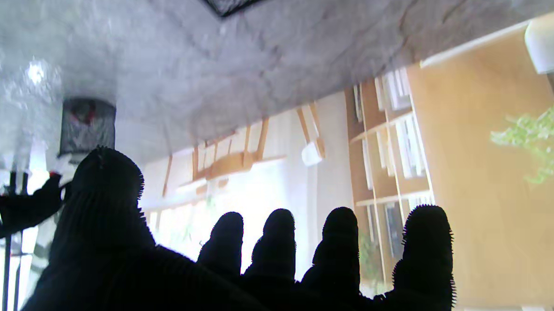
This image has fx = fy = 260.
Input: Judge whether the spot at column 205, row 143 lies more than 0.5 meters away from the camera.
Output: Yes
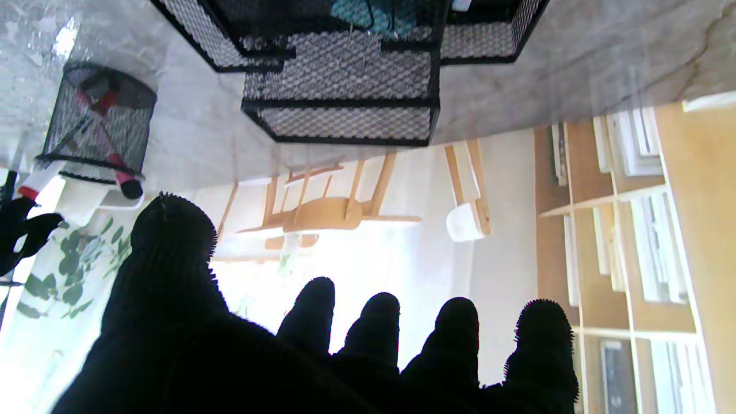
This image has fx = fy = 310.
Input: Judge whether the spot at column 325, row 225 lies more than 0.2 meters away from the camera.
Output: Yes
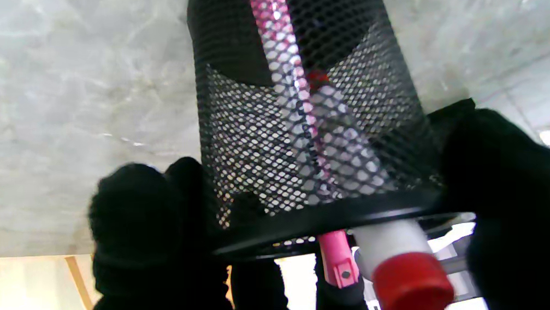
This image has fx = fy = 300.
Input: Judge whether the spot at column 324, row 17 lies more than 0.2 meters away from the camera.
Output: No
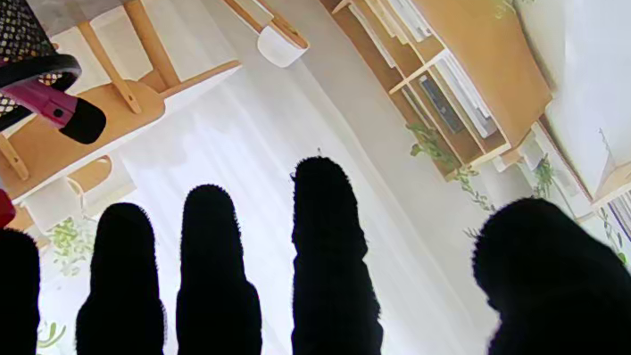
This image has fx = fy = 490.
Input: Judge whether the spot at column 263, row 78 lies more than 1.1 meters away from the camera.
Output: No
